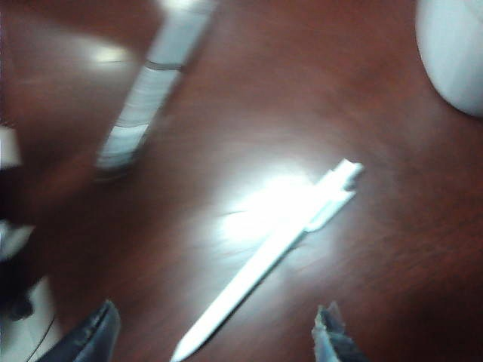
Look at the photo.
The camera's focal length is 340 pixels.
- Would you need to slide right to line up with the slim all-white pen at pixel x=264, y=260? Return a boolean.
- True
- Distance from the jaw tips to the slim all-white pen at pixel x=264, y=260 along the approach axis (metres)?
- About 0.080 m
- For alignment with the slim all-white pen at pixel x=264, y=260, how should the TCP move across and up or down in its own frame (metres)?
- Right: 0.018 m, down: 0.059 m
